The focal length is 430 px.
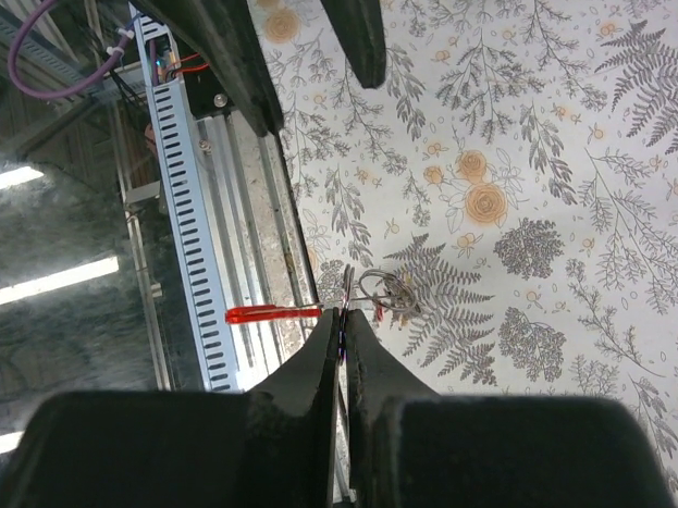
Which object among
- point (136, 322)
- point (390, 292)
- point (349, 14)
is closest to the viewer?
point (349, 14)

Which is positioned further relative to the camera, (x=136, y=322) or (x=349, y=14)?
(x=136, y=322)

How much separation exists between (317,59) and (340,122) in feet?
0.25

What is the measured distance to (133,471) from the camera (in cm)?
3.1

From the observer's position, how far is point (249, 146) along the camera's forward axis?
1.491 ft

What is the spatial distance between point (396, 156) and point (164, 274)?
0.888 ft

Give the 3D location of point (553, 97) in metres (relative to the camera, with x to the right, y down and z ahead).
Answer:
(0.212, -0.155, 0.416)

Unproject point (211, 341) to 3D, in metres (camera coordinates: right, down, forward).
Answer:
(-0.130, 0.089, 0.434)

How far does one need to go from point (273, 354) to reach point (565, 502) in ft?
1.35

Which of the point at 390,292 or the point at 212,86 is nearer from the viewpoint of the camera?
the point at 390,292

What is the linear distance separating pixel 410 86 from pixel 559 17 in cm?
16.3

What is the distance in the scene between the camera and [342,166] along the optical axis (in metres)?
0.44

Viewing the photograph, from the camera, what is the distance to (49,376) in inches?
17.91

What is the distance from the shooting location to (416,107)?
1.425ft

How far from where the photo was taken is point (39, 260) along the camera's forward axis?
1.553ft

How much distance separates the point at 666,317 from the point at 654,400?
0.250ft

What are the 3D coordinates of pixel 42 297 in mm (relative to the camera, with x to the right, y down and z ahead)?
(-325, 48, 467)

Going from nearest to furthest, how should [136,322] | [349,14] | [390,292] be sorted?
1. [349,14]
2. [390,292]
3. [136,322]

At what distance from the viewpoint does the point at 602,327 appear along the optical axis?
38.5 centimetres

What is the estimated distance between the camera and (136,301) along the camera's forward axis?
451mm

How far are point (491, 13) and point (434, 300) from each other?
301 mm

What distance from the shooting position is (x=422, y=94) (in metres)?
0.43
